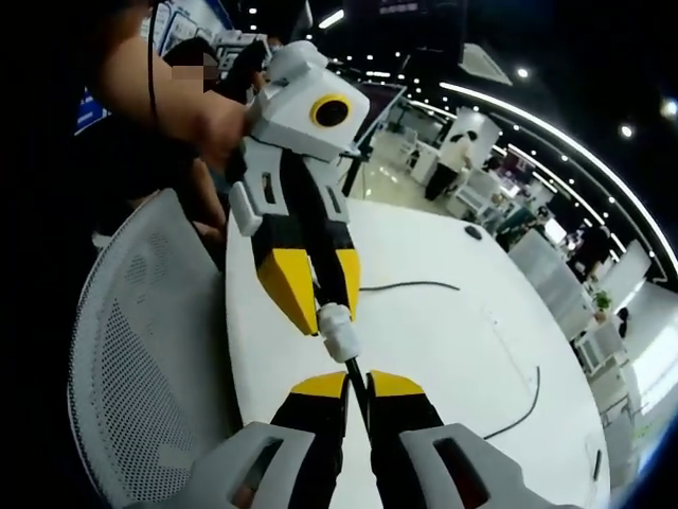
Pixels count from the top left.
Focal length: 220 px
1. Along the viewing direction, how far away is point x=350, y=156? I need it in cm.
~58.5 centimetres
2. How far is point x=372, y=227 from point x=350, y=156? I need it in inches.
~8.5 inches
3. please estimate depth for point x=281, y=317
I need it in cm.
~31.6 centimetres
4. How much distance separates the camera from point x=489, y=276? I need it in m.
~0.686 metres
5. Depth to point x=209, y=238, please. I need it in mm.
~658 millimetres
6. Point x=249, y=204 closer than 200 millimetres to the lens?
Yes
